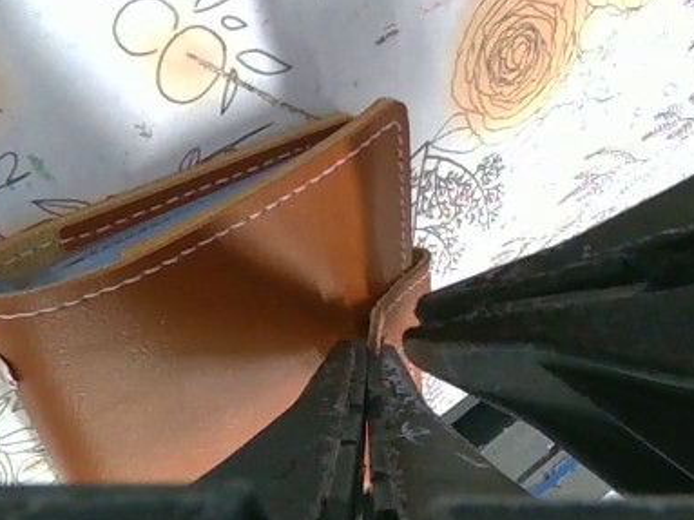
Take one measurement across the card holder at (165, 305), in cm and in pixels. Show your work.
Physical size: about 7.5 cm
Edge pixels: (18, 388), (410, 242)
Size in pixels = sqrt((410 - 18)^2 + (388 - 242)^2) = 418 px
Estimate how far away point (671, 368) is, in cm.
10.0
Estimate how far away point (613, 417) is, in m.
0.13
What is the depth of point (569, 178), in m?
0.21
